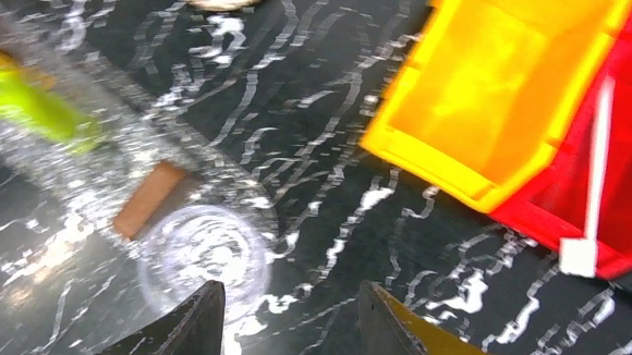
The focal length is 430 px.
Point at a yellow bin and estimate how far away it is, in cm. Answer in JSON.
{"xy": [484, 97], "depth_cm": 37.3}
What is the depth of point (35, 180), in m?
0.358
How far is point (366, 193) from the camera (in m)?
0.375
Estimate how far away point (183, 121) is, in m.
0.362
